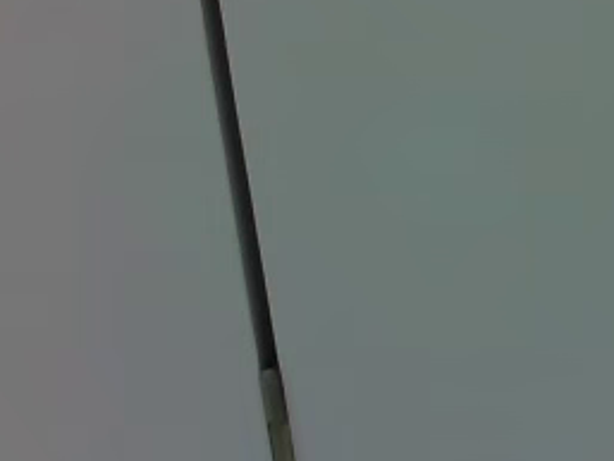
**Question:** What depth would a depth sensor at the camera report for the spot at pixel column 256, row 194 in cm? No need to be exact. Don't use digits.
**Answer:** thirty centimetres

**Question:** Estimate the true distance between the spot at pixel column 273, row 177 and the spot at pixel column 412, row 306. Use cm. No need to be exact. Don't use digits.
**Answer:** four centimetres

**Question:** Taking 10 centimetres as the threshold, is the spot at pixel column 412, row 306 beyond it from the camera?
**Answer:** yes

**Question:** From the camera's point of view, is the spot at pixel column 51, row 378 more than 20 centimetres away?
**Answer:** yes

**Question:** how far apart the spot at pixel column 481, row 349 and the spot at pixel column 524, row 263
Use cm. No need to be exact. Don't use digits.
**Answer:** two centimetres

